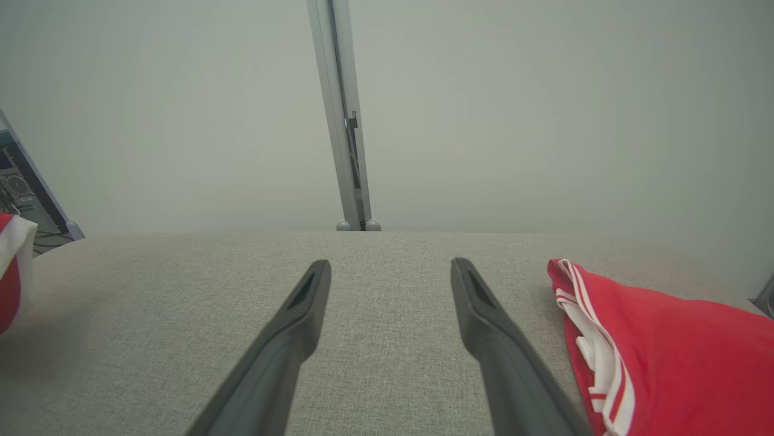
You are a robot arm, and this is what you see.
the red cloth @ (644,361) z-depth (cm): 19.9
